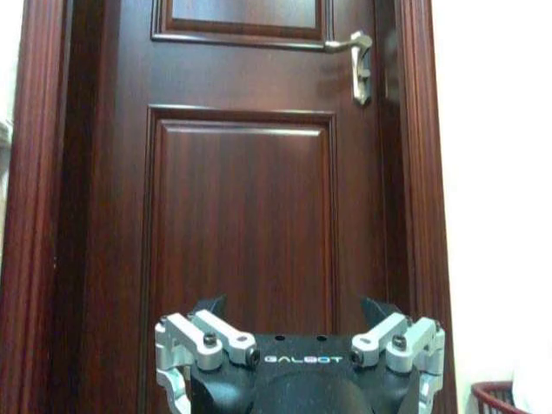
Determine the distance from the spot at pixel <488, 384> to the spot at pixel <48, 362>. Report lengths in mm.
Approximately 852 mm.

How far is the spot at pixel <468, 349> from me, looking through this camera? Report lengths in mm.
Approximately 580 mm.

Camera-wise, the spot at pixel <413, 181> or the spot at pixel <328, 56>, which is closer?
The spot at pixel <413, 181>.

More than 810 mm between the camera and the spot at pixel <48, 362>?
No.

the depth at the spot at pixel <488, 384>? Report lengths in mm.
Approximately 571 mm.

